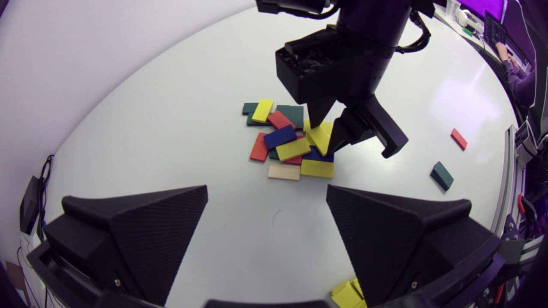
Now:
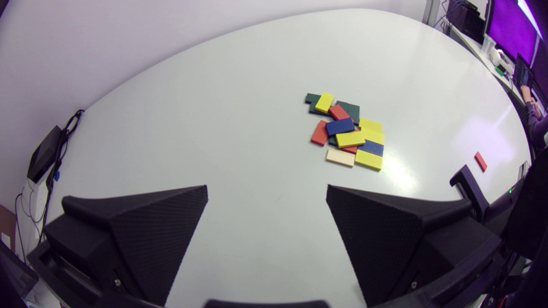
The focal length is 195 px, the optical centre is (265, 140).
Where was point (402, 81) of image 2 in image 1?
hidden
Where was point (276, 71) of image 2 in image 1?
[214, 83]
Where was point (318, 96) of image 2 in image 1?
[256, 105]
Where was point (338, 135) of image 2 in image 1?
[278, 147]
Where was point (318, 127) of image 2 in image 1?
[257, 141]
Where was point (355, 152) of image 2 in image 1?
[300, 163]
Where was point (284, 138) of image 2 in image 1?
[223, 160]
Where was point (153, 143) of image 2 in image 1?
[112, 182]
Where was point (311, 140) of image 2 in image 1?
[251, 157]
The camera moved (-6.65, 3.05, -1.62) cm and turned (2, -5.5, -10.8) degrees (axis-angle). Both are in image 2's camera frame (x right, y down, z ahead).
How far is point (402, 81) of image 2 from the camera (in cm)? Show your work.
Match in image 1: hidden, so can't triangulate
Estimated depth ≈ 33.9 cm
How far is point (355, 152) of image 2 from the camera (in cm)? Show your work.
Match in image 1: (300, 163)
Lens distortion: too large to triangulate
Estimated depth ≈ 25.4 cm
